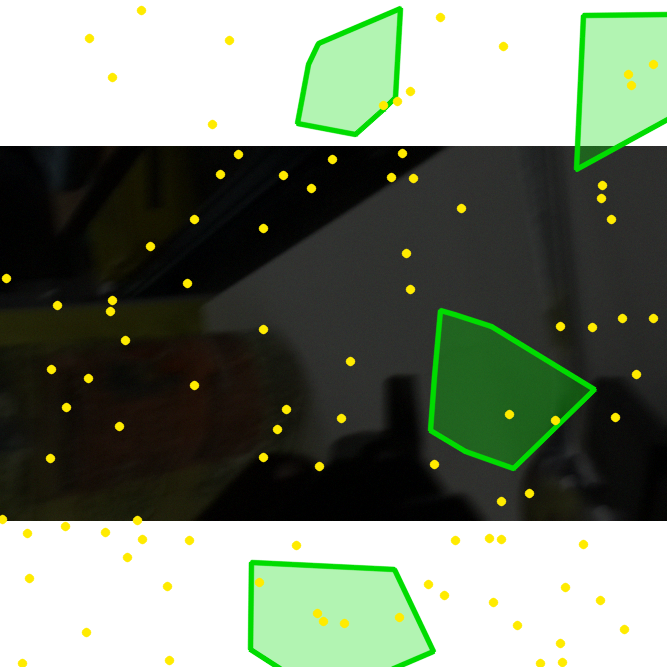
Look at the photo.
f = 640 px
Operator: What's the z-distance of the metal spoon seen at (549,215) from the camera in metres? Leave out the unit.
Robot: 0.184
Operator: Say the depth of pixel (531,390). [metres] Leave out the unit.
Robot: 0.208
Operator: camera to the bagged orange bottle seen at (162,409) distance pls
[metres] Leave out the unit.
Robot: 0.270
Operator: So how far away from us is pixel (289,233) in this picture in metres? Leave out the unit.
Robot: 1.689
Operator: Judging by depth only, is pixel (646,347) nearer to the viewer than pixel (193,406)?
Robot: Yes.
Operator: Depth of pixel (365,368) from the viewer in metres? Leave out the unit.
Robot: 0.279
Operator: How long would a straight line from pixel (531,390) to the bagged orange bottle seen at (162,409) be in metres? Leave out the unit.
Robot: 0.149
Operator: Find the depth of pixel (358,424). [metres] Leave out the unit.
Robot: 0.288
